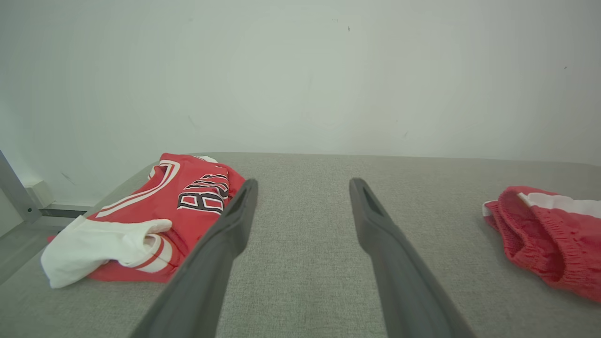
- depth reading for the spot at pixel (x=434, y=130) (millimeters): 625
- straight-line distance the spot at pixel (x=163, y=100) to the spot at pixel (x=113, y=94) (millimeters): 142
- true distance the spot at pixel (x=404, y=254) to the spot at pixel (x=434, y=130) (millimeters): 669
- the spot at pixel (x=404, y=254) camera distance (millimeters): 70
